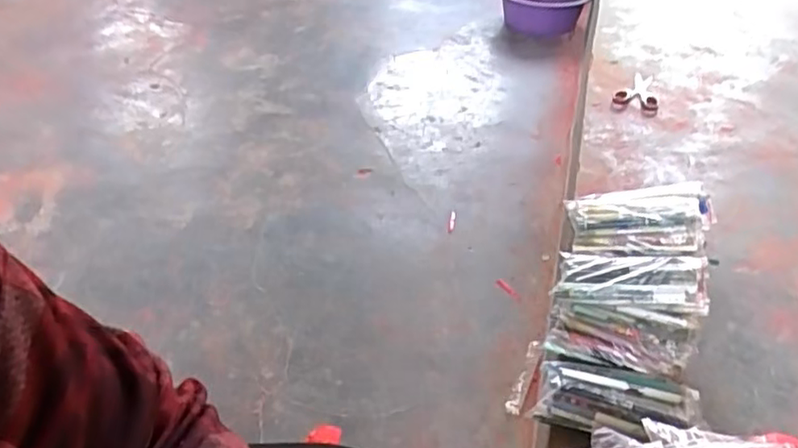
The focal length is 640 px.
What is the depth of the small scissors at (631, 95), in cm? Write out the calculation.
Edges: (611, 100), (658, 100)
Actual size across the view: about 8.8 cm
Apparent size = 658 - 611 = 47 px
Distance from the camera = focal length * actual size / apparent size = 640 * 8.8 / 47 = 119.8 cm
